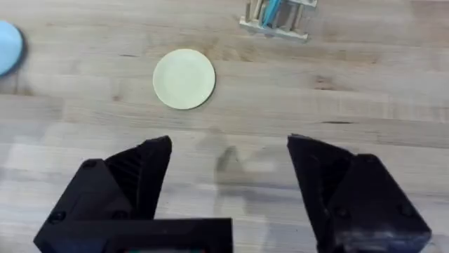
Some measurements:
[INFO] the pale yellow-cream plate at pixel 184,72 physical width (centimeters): 11.6
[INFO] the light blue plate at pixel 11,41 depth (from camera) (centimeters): 49.9
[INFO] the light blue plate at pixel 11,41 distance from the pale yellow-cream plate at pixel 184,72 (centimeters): 34.8
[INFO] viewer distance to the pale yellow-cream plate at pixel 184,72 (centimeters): 47.6
